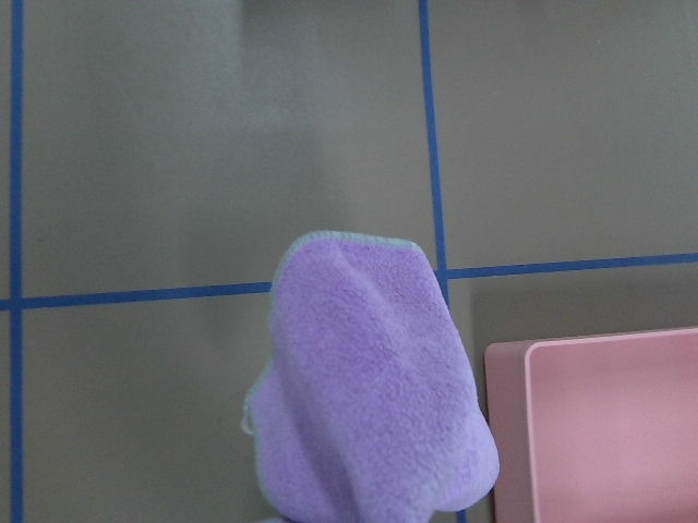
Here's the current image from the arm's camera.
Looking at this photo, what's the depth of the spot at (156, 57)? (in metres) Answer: 0.491 metres
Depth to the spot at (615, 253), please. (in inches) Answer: 21.8 inches
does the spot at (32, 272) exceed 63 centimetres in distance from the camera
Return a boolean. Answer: False
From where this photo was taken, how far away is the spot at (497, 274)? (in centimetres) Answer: 52.9 centimetres
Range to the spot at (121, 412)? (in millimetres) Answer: 458 millimetres
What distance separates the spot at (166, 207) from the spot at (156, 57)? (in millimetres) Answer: 149 millimetres
